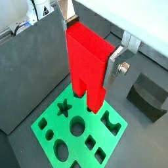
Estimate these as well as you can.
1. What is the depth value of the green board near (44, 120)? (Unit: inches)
14.3in.
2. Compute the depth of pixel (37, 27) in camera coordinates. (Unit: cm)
39.4cm.
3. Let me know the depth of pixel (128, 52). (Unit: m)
0.095m.
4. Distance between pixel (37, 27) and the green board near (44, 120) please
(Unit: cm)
26.6cm.
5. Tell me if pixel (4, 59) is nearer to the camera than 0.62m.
Yes.
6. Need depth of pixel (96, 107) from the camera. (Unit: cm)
18.1cm.
